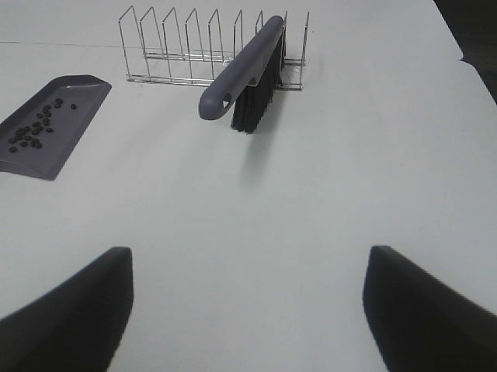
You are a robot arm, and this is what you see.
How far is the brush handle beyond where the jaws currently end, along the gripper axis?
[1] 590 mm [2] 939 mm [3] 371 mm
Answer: [3]
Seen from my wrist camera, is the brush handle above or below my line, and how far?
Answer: Up by 20 mm
